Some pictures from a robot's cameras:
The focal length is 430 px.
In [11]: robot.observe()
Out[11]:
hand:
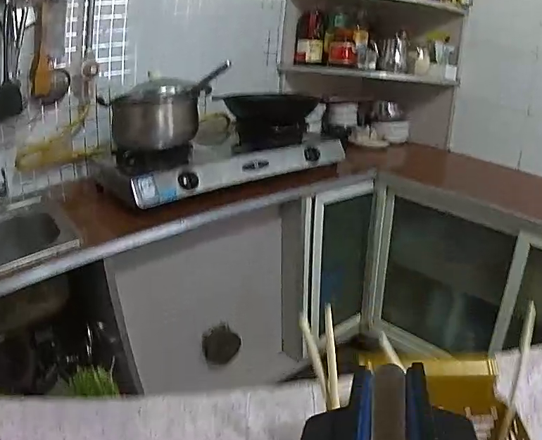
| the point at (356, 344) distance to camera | 66.0 inches |
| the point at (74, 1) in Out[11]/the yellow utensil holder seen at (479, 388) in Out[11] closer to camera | The yellow utensil holder seen at (479, 388) in Out[11] |
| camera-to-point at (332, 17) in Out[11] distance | 65.3 inches |
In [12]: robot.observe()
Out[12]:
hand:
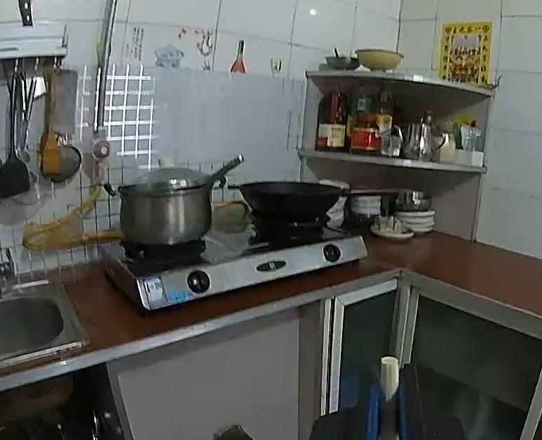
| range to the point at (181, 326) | 35.0 inches |
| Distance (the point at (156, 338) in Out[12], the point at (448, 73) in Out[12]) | 62.7 inches |
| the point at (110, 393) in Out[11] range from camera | 40.4 inches |
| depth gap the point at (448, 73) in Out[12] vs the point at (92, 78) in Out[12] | 20.3 inches |
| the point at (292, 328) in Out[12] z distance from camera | 46.4 inches |
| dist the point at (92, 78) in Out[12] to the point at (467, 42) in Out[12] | 57.9 inches |
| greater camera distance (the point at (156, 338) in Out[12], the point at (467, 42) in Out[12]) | The point at (467, 42) in Out[12] |
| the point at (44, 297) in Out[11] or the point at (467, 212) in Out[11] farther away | The point at (467, 212) in Out[11] |
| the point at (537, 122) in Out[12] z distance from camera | 55.7 inches |
